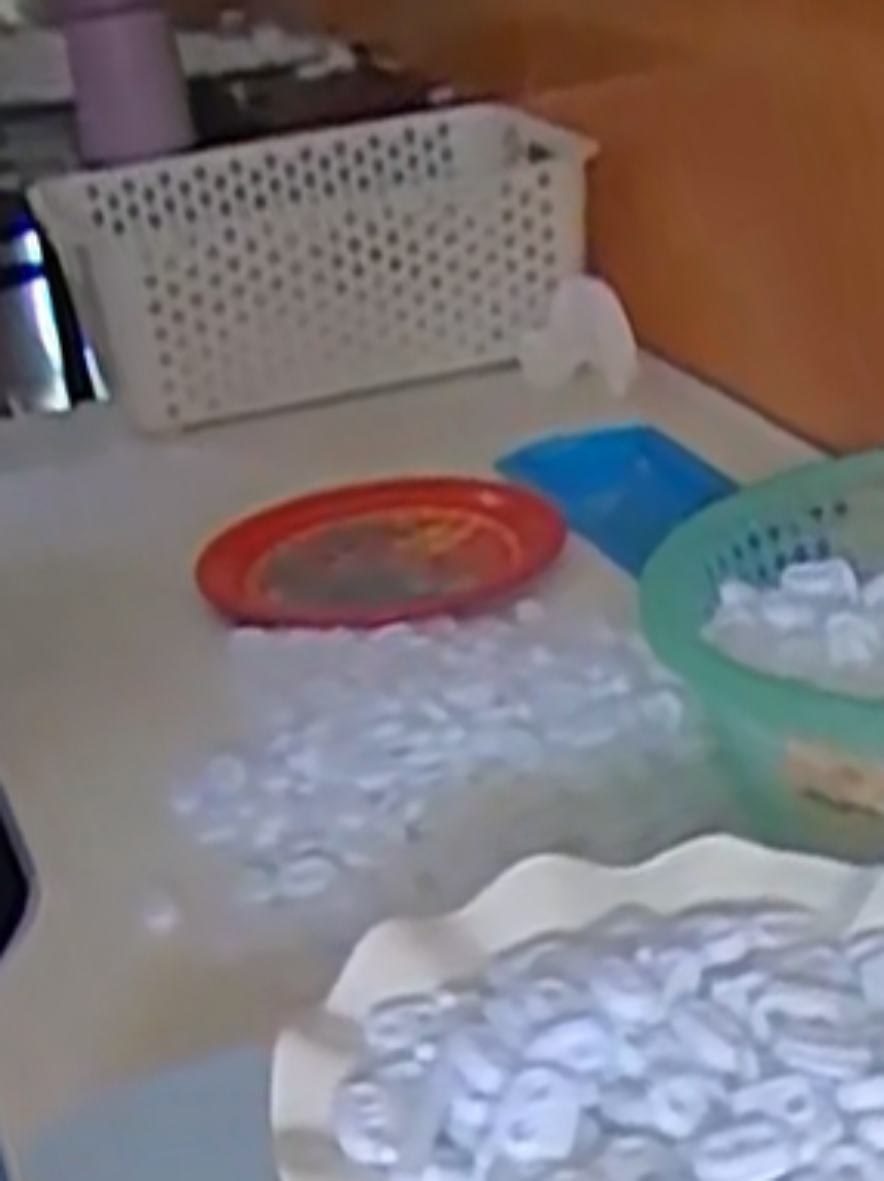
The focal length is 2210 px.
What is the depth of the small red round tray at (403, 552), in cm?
103.7
